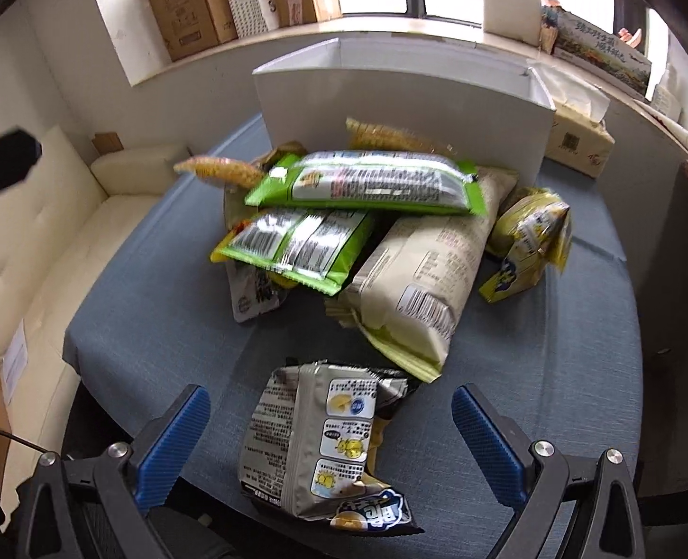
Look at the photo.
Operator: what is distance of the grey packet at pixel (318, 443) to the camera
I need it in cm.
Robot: 11.2 centimeters.
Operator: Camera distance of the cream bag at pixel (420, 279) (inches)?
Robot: 5.6 inches.
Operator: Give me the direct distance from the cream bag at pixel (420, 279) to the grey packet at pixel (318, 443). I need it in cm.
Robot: 9.1 centimeters.
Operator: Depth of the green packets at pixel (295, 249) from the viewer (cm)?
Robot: 16.3 centimeters.
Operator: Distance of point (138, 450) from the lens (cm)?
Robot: 5.7 centimeters.
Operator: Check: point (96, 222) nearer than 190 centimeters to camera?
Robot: Yes.
